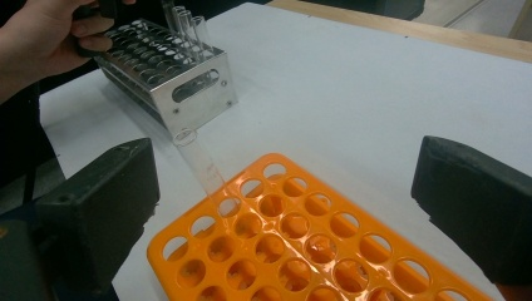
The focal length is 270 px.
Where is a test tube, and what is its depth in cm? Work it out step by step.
Location: (198, 159)
Endpoints: (190, 167), (207, 156)
Span in the image = sqrt((207 - 190)^2 + (167 - 156)^2) = 20 px
True span: about 1.2 cm
Distance from the camera = focal length * true span / span in the image = 270 * 1.2 / 20 = 16.2 cm
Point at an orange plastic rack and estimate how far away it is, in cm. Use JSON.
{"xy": [276, 241], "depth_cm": 17.4}
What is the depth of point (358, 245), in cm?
16.3
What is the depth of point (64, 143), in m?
0.364
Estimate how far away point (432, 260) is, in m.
0.151
